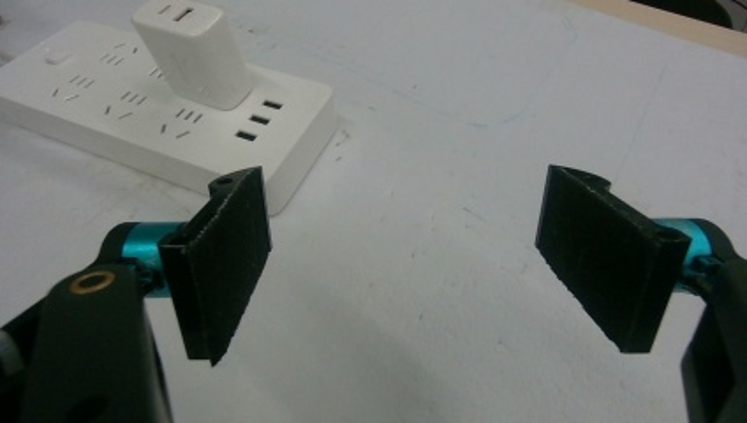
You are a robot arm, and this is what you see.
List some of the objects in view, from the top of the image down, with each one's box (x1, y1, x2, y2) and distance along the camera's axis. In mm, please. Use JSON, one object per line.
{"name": "white plug adapter", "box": [132, 0, 252, 111], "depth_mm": 188}
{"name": "white power strip", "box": [0, 21, 337, 215], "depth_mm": 238}

